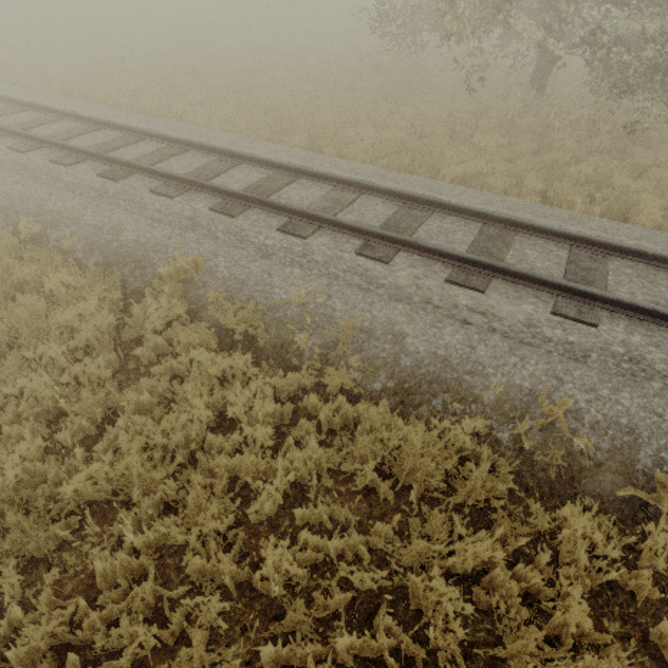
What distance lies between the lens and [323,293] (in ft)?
20.8

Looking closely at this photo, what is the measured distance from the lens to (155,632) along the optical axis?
3454mm

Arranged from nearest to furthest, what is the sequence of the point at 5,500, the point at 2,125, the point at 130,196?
1. the point at 5,500
2. the point at 130,196
3. the point at 2,125

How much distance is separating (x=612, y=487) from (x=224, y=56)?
21.0 meters

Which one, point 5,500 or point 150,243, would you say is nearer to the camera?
point 5,500

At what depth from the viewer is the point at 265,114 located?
535 inches

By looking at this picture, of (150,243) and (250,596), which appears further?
(150,243)

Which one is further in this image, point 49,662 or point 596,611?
point 596,611

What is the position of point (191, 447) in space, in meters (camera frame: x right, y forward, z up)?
(-1.45, 4.69, -1.15)

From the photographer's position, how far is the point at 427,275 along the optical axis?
6.48 m

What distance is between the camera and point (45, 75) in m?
16.2

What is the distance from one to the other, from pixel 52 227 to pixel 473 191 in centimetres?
773

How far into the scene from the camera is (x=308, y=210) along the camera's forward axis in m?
7.41

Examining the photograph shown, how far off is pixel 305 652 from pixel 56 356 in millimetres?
4236

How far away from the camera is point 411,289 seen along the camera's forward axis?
20.7 feet

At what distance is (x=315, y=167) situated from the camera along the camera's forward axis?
948 centimetres

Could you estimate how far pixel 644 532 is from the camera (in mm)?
4380

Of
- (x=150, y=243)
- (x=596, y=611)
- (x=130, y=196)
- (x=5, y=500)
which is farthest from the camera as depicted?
(x=130, y=196)

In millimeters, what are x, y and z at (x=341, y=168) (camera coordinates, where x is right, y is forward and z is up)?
(152, 9829, 3566)

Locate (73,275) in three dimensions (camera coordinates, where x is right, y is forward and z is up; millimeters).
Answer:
(-4103, 7216, 940)

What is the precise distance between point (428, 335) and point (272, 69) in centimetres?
1619

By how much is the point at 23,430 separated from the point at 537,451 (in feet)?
17.5

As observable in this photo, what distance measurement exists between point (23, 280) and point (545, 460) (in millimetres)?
7057
